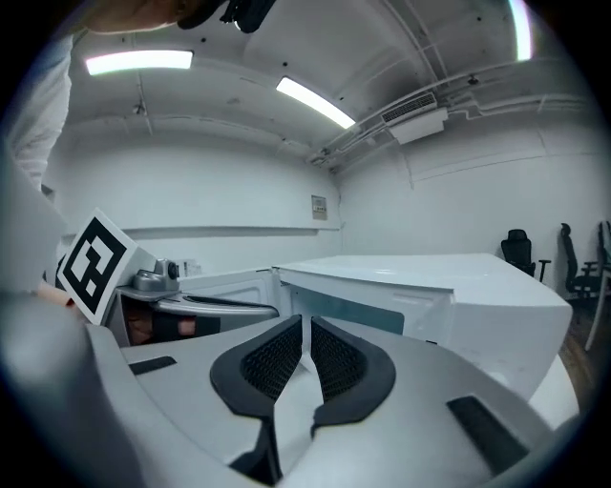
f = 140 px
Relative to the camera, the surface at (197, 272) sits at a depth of 1.75 metres.
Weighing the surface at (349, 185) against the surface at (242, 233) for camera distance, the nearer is the surface at (242, 233).
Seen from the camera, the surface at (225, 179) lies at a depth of 1.98 metres.
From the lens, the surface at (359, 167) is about 2.95 metres away.
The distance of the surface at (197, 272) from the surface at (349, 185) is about 3.48 metres.
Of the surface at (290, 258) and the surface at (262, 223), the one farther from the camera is the surface at (290, 258).
